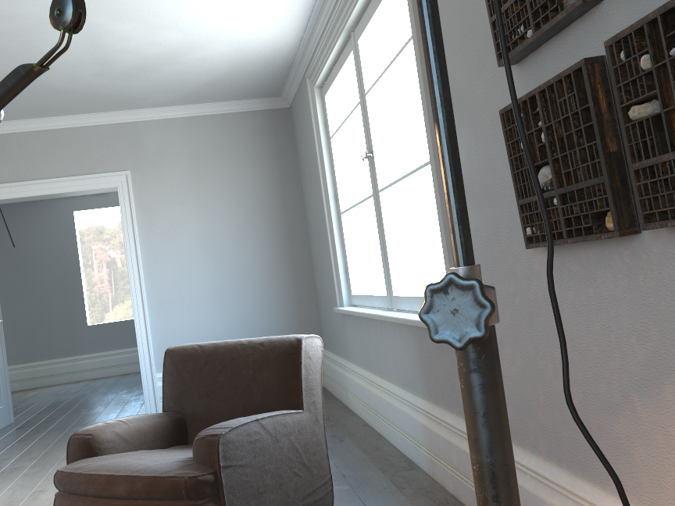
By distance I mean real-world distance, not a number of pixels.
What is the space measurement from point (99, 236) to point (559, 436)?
11361 millimetres

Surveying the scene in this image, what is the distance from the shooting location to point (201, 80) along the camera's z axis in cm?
562

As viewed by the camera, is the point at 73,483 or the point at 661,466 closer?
the point at 661,466

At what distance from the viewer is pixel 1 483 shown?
4.36 meters

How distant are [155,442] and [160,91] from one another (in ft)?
12.0

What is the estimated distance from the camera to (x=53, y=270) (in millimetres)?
9909

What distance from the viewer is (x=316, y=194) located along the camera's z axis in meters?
5.77

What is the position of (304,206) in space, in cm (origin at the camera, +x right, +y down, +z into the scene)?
(-31, -44, 649)

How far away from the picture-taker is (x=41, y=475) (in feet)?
14.6

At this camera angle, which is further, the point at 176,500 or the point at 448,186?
the point at 176,500

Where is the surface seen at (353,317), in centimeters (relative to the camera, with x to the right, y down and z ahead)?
(11, 46, 490)

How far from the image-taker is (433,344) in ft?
10.5

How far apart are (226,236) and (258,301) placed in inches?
26.7

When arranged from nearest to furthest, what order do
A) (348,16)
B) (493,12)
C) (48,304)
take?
(493,12) → (348,16) → (48,304)

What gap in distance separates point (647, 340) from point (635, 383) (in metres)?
0.13

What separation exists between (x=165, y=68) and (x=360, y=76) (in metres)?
1.92

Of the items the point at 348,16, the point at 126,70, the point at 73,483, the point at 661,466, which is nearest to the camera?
the point at 661,466

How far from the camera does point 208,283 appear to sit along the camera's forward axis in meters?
6.34

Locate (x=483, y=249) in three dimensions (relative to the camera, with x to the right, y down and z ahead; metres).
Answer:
(0.52, -0.01, 2.47)

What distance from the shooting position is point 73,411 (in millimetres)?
7033

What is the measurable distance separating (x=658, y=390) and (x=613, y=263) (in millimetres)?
314

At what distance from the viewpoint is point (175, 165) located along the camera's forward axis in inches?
250

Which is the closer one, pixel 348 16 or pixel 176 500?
pixel 176 500
